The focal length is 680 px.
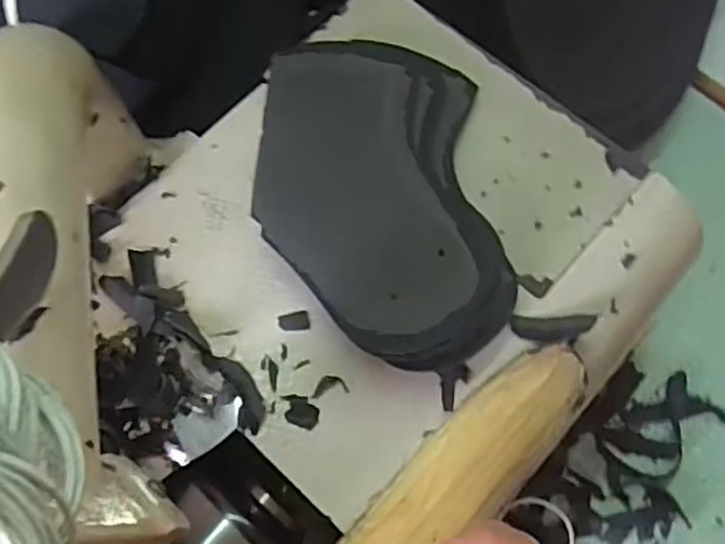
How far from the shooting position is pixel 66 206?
8.20 inches

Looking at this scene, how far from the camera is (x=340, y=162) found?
0.993 feet

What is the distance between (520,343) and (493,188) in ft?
0.254

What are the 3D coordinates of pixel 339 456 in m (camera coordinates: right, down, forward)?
(-0.010, 0.076, 0.285)

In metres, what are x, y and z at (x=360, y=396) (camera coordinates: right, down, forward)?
(-0.001, 0.053, 0.292)

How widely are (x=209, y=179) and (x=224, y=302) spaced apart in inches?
2.46

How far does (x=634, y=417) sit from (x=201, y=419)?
279 mm

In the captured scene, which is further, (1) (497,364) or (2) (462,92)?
(2) (462,92)

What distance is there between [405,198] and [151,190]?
12.2 cm

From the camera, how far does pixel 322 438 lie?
287 mm

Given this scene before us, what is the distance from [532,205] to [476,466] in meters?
0.124

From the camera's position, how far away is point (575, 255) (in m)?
0.315

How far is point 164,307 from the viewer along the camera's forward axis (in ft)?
0.991

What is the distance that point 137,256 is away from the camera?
0.312 meters

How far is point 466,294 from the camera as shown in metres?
0.277

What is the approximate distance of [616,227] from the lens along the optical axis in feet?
1.048

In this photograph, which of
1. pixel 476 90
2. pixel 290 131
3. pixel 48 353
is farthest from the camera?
pixel 476 90

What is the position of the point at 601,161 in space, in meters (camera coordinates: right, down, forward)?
(0.116, -0.054, 0.331)

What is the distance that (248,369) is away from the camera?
29.5cm

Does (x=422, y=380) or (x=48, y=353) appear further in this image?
(x=422, y=380)

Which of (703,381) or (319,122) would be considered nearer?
(319,122)

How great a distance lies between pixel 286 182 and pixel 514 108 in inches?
4.81

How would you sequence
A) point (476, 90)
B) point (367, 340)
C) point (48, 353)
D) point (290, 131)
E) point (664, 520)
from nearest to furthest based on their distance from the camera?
point (48, 353) < point (367, 340) < point (290, 131) < point (476, 90) < point (664, 520)
